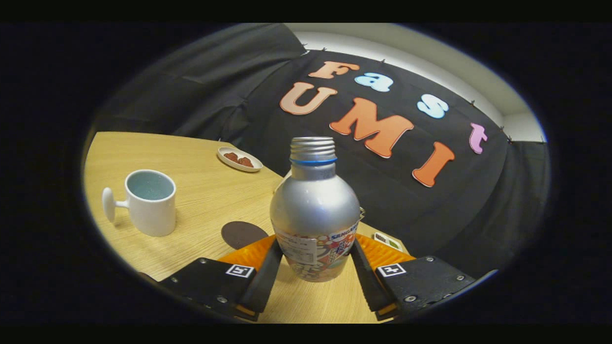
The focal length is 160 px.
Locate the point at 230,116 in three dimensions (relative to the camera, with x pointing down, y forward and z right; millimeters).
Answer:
(-404, 883, -478)

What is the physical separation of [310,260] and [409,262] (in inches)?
2.79

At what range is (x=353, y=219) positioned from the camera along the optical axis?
0.322 feet

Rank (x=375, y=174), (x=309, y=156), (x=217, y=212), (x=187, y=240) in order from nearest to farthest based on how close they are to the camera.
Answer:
1. (x=309, y=156)
2. (x=187, y=240)
3. (x=217, y=212)
4. (x=375, y=174)

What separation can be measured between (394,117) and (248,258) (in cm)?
88.1

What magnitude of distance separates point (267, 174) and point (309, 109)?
0.482 meters

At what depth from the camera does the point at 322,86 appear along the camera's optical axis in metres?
0.820

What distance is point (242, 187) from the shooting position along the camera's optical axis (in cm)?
46.0

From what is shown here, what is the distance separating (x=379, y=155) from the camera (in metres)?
0.752

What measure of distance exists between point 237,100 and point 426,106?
110.6cm

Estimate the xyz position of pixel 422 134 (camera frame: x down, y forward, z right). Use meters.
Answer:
(-0.235, 0.655, 0.599)

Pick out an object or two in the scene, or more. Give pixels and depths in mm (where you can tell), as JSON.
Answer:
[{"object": "bottle", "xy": [315, 212], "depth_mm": 89}, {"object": "bench", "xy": [199, 188], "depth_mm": 320}, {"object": "cup", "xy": [151, 201]}]

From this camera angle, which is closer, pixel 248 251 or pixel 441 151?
pixel 248 251

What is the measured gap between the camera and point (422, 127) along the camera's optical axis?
650mm

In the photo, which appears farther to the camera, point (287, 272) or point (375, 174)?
point (375, 174)

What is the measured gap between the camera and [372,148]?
2.500 feet

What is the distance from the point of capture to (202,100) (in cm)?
66.9

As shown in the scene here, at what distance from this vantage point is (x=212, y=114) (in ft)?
2.544
